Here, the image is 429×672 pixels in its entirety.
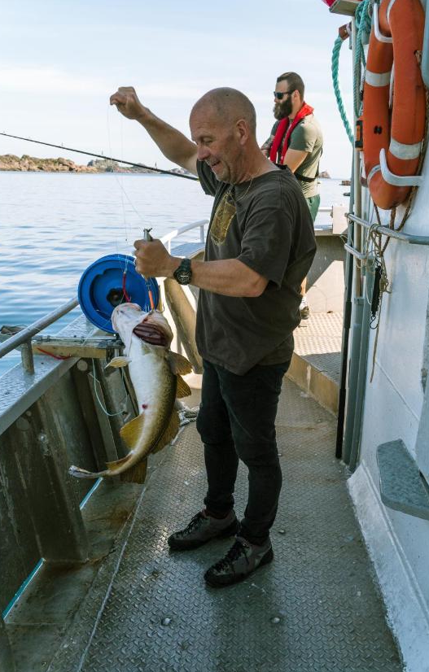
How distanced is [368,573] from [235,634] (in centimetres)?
77

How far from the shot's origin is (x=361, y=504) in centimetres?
331

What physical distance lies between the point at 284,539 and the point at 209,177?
2.00 m

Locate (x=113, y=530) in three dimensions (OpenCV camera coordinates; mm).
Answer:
(-581, 1121, 3312)

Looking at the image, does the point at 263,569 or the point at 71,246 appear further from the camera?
the point at 71,246

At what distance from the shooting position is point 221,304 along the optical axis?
2612 mm

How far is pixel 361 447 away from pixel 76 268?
12174 millimetres

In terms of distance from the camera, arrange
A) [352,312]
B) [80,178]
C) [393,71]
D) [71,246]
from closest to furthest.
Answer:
[393,71], [352,312], [71,246], [80,178]

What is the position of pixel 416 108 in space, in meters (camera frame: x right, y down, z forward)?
(0.78, -0.88, 2.25)

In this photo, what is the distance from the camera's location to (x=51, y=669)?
2.37 metres

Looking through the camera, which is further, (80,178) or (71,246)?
(80,178)

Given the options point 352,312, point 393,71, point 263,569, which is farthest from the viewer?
point 352,312

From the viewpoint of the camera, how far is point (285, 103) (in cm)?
534

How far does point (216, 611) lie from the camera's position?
2.67 metres

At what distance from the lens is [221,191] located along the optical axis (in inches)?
111

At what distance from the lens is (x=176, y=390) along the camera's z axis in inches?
111

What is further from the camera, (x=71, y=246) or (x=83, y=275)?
(x=71, y=246)

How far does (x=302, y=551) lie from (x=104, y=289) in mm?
1848

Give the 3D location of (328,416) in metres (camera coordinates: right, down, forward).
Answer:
(0.94, 0.66, 4.80)

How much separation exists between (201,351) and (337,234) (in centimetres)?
517

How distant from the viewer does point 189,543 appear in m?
3.11

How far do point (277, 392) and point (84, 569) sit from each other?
55.0 inches

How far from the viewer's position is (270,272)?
2.23 metres
